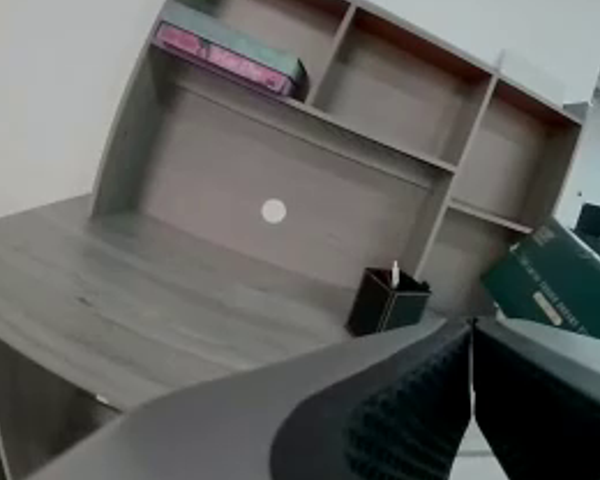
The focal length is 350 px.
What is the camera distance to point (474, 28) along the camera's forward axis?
63.7 centimetres

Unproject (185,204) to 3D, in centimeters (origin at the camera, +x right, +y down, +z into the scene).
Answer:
(-24.7, -7.0, 81.4)

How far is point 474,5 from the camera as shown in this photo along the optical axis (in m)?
0.62

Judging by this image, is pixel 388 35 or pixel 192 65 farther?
pixel 192 65

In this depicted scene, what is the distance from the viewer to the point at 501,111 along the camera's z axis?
68.1 cm

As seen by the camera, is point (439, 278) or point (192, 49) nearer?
point (192, 49)

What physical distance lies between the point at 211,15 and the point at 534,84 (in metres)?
0.76

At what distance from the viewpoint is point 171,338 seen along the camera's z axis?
0.51 metres

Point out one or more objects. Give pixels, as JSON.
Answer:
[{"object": "tissue pack", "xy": [582, 287]}]

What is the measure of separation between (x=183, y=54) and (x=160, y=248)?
0.35m

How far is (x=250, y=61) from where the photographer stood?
0.56m

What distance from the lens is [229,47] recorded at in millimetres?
557

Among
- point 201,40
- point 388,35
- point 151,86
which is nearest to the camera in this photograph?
point 201,40

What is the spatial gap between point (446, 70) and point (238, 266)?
1.986ft

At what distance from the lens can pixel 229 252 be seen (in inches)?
32.08

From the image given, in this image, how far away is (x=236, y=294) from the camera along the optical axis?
66.4 centimetres

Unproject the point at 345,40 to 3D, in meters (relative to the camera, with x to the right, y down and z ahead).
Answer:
(0.067, -0.419, 0.680)

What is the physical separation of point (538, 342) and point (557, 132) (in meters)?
0.82
